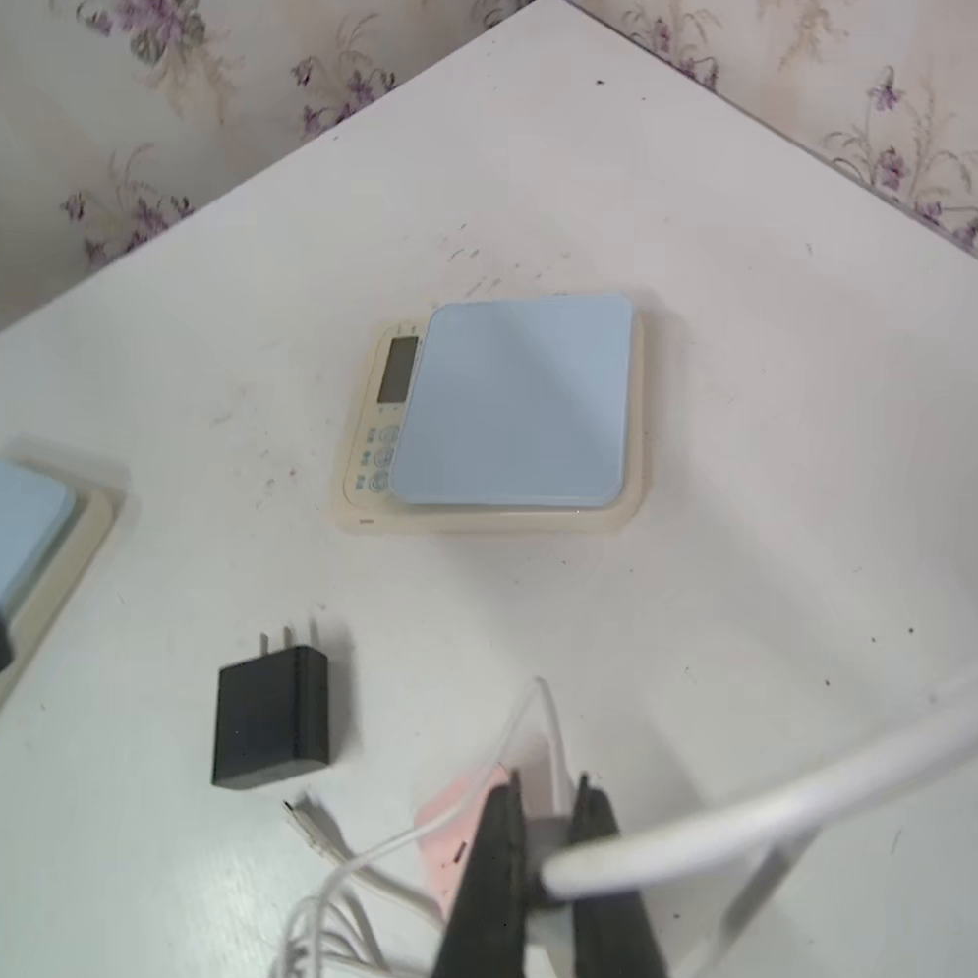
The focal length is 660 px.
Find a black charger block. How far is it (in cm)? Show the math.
Location: (274, 690)
Opposite edges: (217, 718), (329, 716)
Apparent size = √((329 - 217)² + (718 - 716)²) = 112 px
True size ≈ 5.2 cm
Distance from the camera = focal length × true size / apparent size = 660 × 5.2 / 112 = 30.6 cm
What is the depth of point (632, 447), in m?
0.34
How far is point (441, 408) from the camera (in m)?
0.37
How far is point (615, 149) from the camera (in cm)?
49.7
